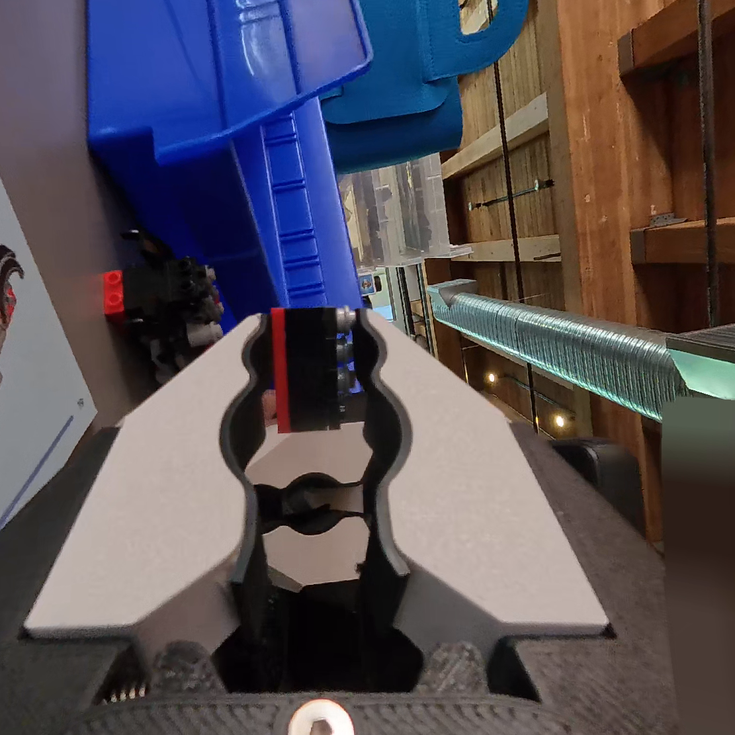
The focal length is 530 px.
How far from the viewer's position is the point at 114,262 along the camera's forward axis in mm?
187

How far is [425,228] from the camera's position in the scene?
184.6 centimetres

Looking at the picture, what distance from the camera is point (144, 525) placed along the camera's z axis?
73mm

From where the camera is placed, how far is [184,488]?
79 millimetres

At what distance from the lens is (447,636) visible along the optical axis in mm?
68

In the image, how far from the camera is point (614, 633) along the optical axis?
0.215 feet

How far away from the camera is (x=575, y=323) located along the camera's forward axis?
373.3cm

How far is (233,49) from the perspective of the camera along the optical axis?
187 mm
